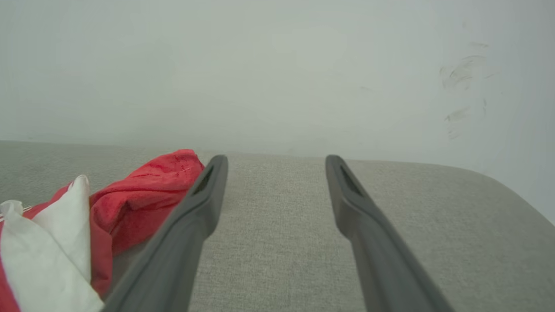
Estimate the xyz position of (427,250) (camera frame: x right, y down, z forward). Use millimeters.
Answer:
(144, 92, 239)

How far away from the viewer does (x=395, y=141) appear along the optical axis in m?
0.572

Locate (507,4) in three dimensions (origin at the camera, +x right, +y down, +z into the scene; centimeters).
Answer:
(42.4, -28.0, 42.7)

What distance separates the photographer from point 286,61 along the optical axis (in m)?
0.507

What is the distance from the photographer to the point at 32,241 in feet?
0.512

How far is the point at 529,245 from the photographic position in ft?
0.833

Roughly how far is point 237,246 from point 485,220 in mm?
283

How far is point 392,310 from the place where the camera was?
5.6cm

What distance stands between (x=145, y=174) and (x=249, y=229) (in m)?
0.112

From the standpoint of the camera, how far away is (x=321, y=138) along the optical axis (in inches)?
23.04

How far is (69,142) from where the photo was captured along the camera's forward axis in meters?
0.660

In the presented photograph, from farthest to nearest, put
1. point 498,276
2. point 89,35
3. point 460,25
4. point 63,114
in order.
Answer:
point 63,114 → point 89,35 → point 460,25 → point 498,276

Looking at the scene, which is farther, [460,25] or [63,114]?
[63,114]

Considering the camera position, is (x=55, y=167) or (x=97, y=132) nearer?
(x=55, y=167)

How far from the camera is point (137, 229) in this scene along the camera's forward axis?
0.732 ft

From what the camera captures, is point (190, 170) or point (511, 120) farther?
point (511, 120)

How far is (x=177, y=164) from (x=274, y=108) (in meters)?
0.362

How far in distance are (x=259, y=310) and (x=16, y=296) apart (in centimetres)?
15.6

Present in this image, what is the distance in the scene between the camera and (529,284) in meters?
0.212

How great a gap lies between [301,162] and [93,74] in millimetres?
542

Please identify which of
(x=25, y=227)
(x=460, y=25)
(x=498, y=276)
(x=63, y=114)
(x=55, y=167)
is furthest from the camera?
(x=63, y=114)

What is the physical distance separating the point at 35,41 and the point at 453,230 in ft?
2.862

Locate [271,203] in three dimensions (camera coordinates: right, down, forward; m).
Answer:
(-0.007, 0.055, 0.288)
